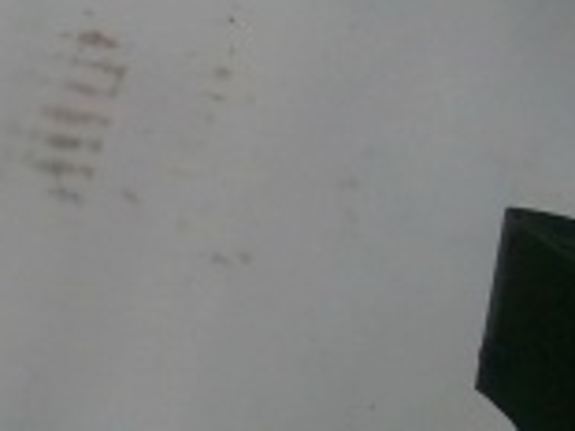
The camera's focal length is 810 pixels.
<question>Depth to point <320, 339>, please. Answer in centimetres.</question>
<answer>33.8</answer>
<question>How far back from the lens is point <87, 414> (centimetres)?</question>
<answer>32.5</answer>
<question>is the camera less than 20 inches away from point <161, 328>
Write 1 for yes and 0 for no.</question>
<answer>1</answer>
